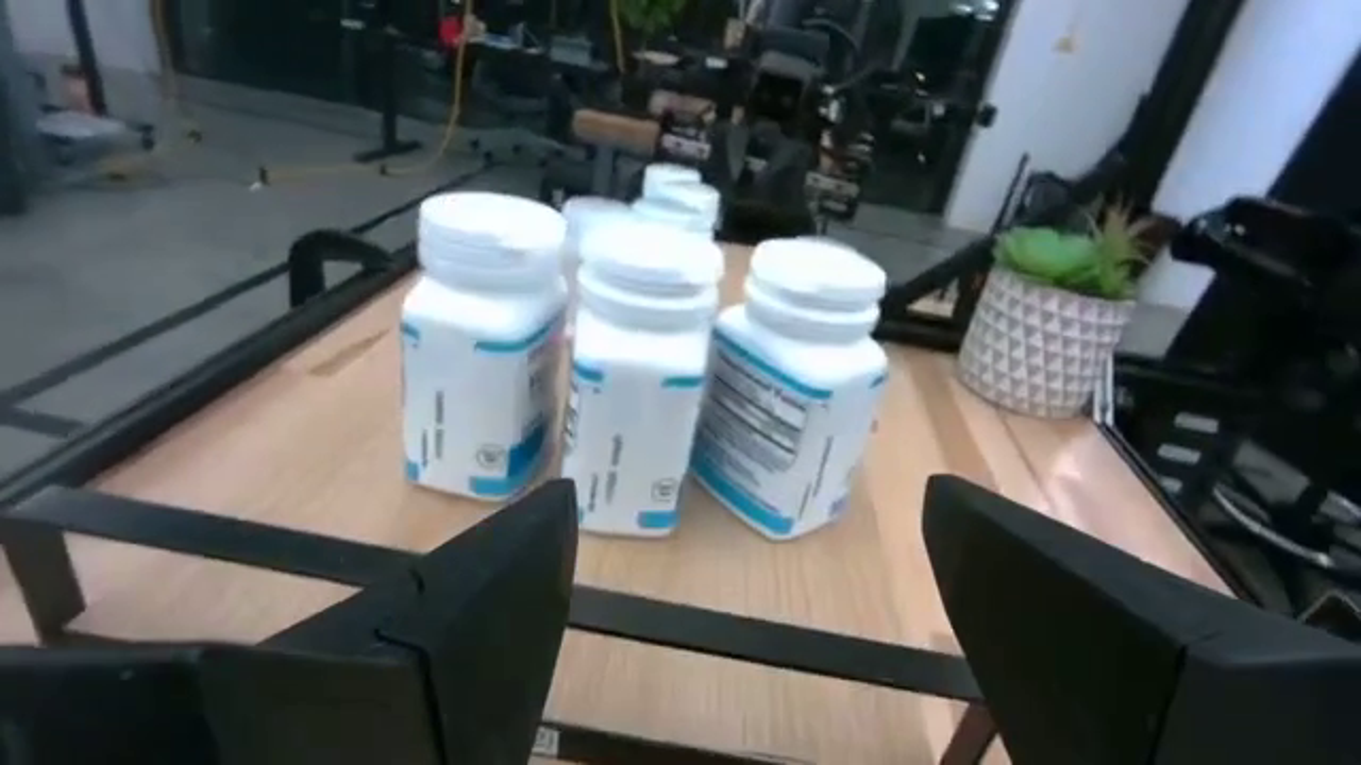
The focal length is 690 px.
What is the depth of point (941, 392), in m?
0.695
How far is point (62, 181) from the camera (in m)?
3.086
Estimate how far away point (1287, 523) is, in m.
2.156
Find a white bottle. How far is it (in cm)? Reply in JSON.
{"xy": [800, 364], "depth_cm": 19.1}
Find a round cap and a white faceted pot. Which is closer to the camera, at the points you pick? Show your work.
Round cap: at (811, 268), depth: about 19.7 cm
White faceted pot: at (1043, 336), depth: about 64.9 cm
Comparison: 19.7 < 64.9
Answer: round cap
